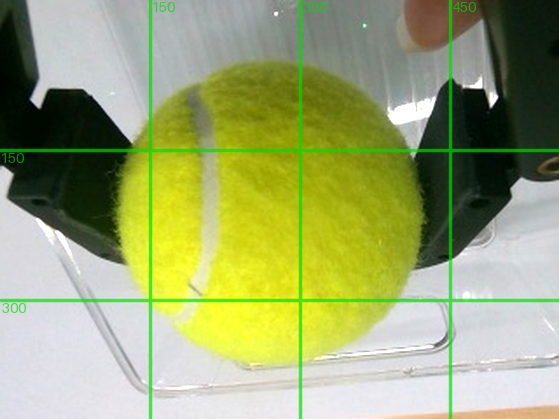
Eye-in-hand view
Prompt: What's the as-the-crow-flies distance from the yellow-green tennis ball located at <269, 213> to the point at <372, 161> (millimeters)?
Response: The real-world distance between the yellow-green tennis ball located at <269, 213> and the point at <372, 161> is approximately 24 millimetres.

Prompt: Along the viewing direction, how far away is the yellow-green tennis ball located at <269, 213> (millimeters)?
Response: The yellow-green tennis ball located at <269, 213> sits 68 millimetres from the camera.

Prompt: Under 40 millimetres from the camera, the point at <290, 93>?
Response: Nope.

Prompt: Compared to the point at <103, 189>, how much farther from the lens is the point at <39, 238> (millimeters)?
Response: Subtracting the depth of the point at <103, 189> from that of the point at <39, 238> gives 135 millimetres.

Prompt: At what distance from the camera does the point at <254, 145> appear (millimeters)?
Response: As far as I can tell, the point at <254, 145> is 70 millimetres from the camera.

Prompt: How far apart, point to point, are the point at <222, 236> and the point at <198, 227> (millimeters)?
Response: The direct distance between the point at <222, 236> and the point at <198, 227> works out to 5 millimetres.

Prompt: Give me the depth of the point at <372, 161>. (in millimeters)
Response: From the lens, the point at <372, 161> is about 75 millimetres away.

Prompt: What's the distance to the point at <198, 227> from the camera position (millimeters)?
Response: Looking through the camera, the point at <198, 227> is about 70 millimetres away.

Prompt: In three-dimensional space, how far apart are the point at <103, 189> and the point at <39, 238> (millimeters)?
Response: The 3D distance between the point at <103, 189> and the point at <39, 238> comes to 167 millimetres.

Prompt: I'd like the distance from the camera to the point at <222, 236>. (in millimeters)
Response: Looking through the camera, the point at <222, 236> is about 69 millimetres away.

